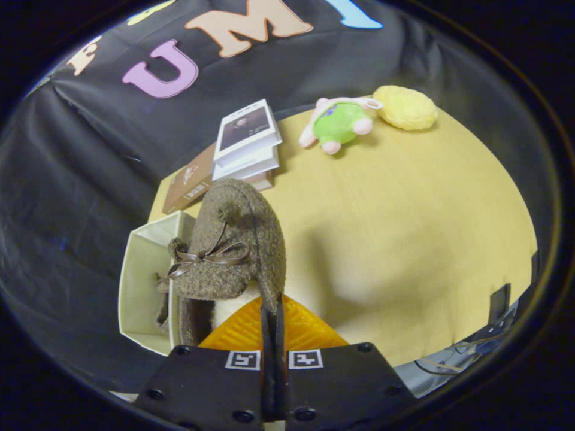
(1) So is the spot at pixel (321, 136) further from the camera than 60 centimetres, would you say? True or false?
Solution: False
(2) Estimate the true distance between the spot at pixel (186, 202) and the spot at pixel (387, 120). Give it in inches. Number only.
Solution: 24.6
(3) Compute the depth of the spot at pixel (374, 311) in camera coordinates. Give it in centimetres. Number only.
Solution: 25.9
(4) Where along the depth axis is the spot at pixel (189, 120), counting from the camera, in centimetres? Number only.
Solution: 68.5
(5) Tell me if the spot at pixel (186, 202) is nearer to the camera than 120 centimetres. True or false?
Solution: True
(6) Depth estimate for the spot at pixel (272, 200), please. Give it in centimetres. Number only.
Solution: 44.9
